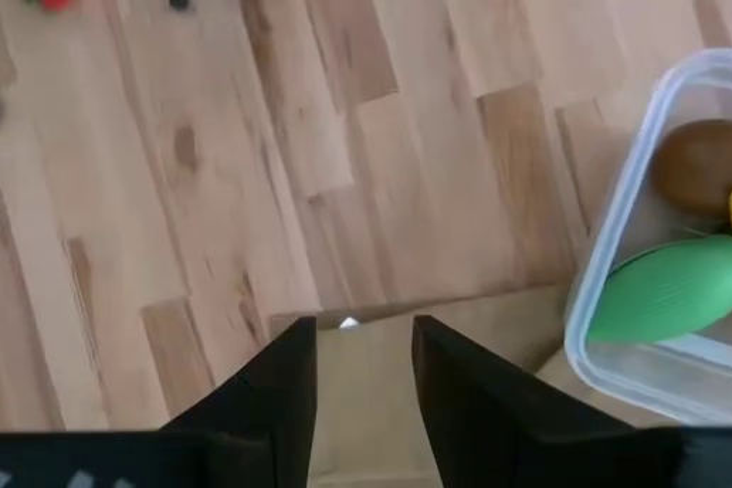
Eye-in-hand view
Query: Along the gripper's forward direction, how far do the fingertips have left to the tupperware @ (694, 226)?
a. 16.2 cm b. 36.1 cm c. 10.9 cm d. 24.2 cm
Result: a.
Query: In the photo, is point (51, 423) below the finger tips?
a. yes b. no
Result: a.
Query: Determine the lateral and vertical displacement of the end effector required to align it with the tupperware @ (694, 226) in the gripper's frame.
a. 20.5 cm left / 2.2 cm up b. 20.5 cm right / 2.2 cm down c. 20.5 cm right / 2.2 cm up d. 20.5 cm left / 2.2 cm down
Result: b.
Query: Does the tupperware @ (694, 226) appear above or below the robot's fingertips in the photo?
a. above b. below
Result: a.
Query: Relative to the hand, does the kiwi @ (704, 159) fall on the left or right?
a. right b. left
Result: a.
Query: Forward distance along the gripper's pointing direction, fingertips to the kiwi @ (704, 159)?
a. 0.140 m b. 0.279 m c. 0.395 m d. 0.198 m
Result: a.
